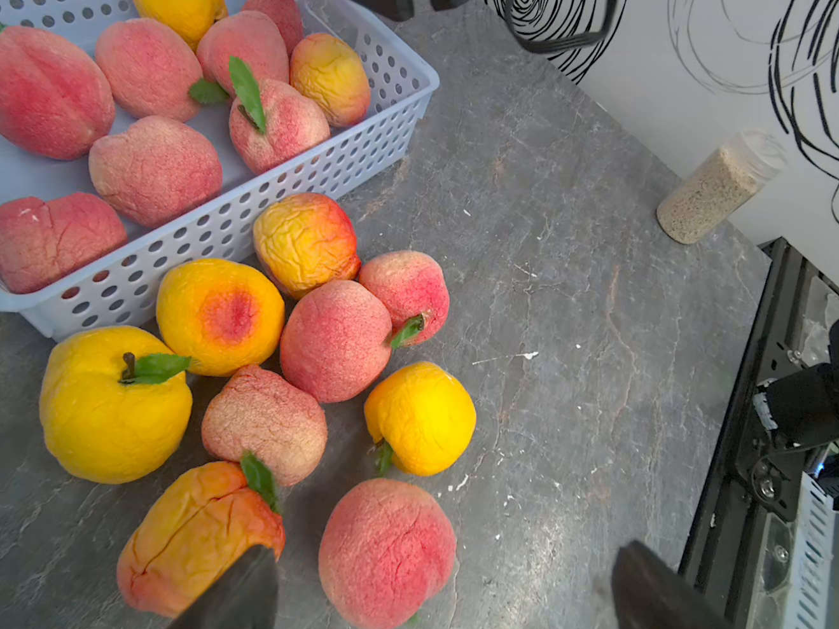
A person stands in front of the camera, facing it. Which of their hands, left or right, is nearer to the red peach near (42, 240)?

Right

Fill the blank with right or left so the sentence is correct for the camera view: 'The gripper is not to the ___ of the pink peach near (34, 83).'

Left

